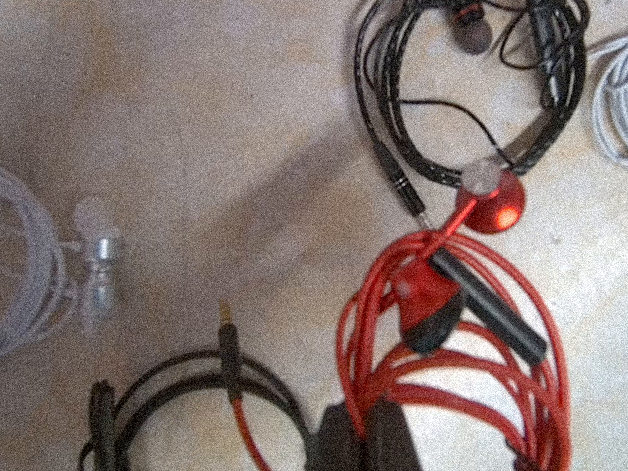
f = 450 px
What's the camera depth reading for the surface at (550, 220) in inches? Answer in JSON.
{"value_in": 6.3}

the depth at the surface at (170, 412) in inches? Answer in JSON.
{"value_in": 7.2}

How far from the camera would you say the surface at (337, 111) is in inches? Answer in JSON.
{"value_in": 6.4}

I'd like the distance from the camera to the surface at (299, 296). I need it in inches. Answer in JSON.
{"value_in": 6.8}

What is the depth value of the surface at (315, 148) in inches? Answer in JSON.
{"value_in": 6.5}

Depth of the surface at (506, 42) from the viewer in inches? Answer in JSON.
{"value_in": 6.1}

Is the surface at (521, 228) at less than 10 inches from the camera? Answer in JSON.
{"value": true}

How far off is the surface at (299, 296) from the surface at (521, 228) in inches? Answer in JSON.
{"value_in": 3.3}

